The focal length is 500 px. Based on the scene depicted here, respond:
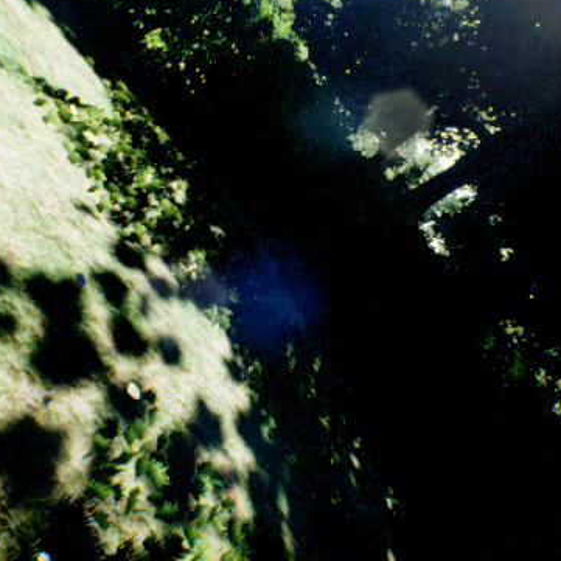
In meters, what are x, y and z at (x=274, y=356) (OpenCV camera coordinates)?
(-0.05, 0.68, 4.91)

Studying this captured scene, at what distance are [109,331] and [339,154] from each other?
8.11 m

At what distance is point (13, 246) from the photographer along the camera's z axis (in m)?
2.56

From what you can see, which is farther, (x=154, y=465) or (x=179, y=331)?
(x=179, y=331)

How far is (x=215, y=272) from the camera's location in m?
4.87

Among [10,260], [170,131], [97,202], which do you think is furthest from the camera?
[170,131]

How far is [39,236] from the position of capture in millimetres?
2796

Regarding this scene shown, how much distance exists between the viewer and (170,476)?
2697 mm

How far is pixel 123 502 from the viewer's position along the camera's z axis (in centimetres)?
233

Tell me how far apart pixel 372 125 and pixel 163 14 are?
6530 cm

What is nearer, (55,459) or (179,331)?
(55,459)

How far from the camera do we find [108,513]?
83.4 inches

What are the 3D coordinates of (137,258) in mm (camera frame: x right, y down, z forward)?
(-1036, -185, 3700)

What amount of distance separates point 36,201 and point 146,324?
100 cm

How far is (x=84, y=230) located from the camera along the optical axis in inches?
128

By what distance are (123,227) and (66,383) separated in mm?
1585

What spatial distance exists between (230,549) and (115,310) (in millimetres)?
1403

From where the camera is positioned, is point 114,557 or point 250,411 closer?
point 114,557

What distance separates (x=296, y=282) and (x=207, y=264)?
355cm

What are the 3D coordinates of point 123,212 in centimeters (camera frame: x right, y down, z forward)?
(-122, -56, 391)

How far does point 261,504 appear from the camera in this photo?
3346mm

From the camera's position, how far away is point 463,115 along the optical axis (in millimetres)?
40137

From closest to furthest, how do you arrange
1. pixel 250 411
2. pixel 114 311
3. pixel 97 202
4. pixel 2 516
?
pixel 2 516 → pixel 114 311 → pixel 97 202 → pixel 250 411
